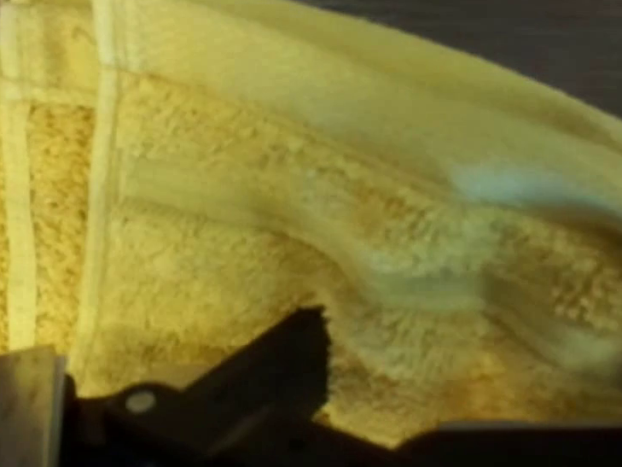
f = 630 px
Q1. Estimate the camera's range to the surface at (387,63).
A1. 5.1 inches

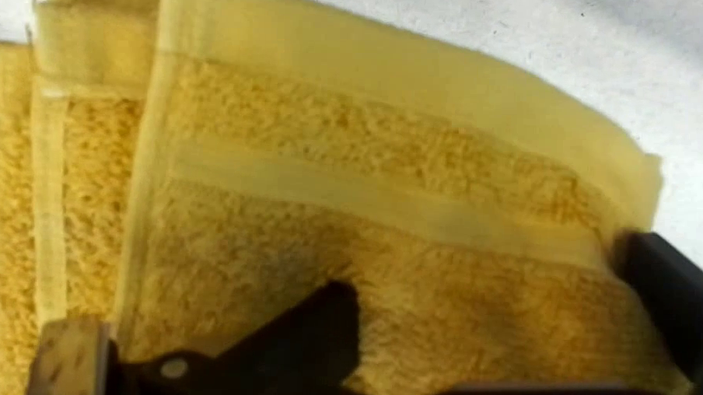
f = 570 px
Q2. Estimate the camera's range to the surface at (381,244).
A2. 5.2 inches

